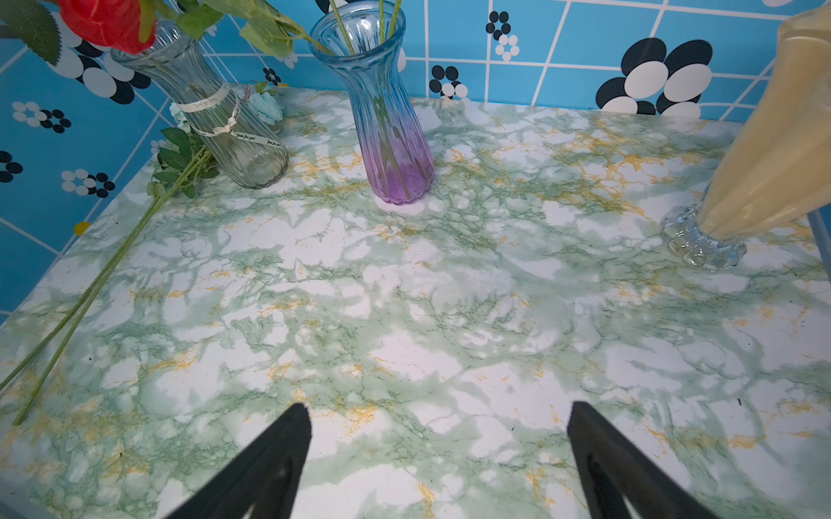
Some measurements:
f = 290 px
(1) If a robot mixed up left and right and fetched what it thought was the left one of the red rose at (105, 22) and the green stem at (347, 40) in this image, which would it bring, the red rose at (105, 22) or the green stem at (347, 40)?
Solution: The green stem
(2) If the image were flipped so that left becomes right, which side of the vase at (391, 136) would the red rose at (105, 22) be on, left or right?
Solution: Right
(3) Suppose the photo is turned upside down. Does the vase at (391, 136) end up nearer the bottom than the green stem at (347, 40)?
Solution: No
